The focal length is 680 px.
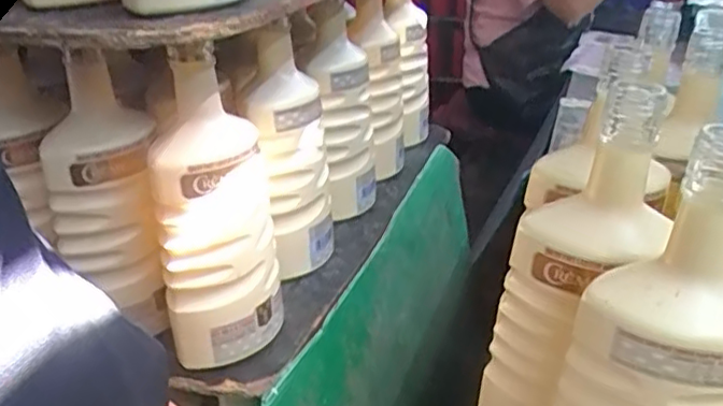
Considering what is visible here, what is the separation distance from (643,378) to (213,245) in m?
0.290

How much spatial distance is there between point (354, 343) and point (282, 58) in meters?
0.261

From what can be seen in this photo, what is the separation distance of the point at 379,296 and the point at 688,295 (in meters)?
0.397

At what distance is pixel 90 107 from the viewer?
1.569ft

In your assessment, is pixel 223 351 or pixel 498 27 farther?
pixel 498 27

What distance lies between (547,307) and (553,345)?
24 mm

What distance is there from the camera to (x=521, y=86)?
129.5cm

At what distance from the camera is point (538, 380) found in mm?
415

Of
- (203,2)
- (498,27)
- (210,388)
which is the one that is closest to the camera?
(203,2)

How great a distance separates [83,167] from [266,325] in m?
0.179

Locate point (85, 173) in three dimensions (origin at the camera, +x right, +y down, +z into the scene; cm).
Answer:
(-19.3, -2.1, 47.7)

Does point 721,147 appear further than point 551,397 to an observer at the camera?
No

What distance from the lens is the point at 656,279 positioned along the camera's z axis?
0.323 m

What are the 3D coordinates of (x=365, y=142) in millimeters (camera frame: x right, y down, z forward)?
(4, -62, 691)

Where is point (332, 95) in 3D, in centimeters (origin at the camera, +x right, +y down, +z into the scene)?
(-2.7, -10.3, 64.5)

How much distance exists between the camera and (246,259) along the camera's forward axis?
1.627ft

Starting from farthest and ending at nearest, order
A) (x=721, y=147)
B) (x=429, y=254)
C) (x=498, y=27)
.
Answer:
(x=498, y=27) > (x=429, y=254) > (x=721, y=147)

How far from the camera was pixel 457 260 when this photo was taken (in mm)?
902

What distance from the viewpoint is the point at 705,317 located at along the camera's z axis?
0.302m

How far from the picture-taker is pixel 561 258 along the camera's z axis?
0.377 metres

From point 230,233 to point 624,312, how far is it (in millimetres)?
273

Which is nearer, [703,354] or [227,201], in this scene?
[703,354]

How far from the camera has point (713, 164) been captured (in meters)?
0.304
